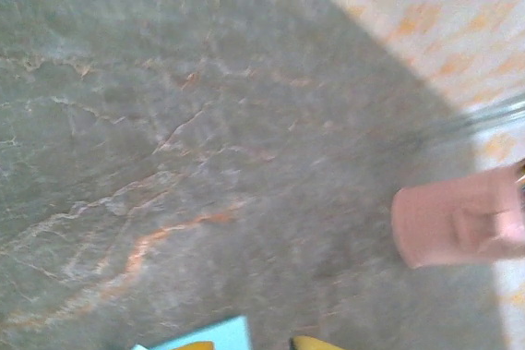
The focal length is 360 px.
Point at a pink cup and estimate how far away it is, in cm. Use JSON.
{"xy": [469, 219], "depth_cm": 33.2}
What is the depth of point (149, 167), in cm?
19.6
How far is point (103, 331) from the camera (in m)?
0.165
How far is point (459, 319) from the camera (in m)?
0.481
